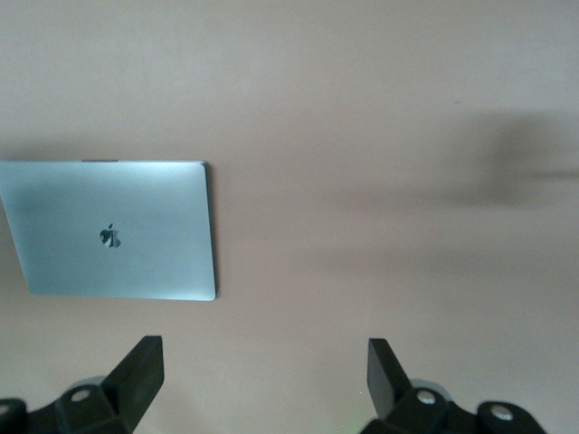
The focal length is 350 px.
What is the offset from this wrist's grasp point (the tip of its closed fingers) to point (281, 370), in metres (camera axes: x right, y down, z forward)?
(-0.005, 0.189, 0.407)

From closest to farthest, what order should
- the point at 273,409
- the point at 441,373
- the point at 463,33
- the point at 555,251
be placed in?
the point at 463,33
the point at 555,251
the point at 441,373
the point at 273,409

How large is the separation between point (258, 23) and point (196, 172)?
205 millimetres

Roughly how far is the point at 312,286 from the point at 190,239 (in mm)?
192

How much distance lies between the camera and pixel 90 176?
1.606 feet

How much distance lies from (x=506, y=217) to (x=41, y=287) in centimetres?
70.2

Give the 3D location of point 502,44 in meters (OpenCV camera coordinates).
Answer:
(0.255, -0.210, 0.419)

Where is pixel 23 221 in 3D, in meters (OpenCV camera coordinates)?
(-0.399, 0.004, 0.517)

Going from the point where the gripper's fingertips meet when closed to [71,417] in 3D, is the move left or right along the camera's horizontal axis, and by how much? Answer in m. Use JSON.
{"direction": "left", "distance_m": 0.049}

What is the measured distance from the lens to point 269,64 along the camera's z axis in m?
0.442

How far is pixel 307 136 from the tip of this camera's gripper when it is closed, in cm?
34.6

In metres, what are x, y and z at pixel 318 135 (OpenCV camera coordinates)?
(0.036, -0.110, 0.463)

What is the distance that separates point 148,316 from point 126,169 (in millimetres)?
236

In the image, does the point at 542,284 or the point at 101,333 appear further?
the point at 101,333

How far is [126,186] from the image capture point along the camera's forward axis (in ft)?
1.607

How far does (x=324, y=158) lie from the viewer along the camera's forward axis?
0.471 metres

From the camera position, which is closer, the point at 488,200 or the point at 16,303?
the point at 488,200

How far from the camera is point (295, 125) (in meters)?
0.461

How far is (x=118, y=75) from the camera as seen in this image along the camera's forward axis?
457 mm

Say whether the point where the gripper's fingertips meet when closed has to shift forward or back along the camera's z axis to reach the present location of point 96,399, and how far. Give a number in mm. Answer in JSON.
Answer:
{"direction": "back", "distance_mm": 59}

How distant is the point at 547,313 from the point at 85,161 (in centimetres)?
70.4

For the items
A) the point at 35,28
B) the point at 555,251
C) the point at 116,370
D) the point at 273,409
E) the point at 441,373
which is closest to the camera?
the point at 116,370

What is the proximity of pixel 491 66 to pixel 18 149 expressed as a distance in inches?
25.39

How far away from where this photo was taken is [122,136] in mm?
479

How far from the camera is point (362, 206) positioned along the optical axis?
1.594 ft

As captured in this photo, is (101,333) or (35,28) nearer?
(35,28)

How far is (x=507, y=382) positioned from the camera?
1.803 ft
